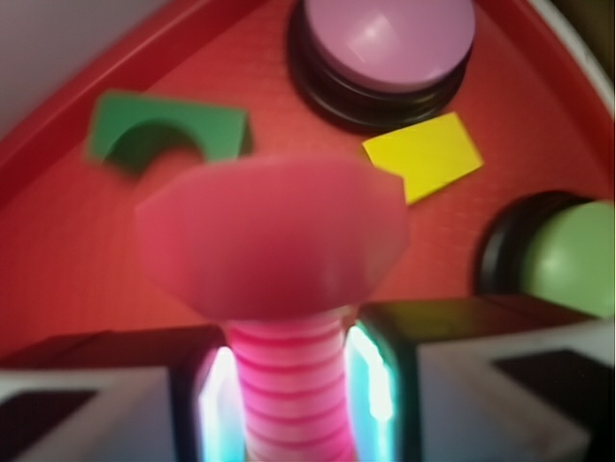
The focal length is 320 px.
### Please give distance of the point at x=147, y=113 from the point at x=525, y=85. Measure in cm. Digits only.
21

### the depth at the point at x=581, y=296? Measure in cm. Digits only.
13

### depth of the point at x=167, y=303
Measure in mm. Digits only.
164

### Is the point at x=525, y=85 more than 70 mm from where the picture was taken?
Yes

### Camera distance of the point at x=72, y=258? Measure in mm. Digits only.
166

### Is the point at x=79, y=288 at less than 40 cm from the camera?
Yes

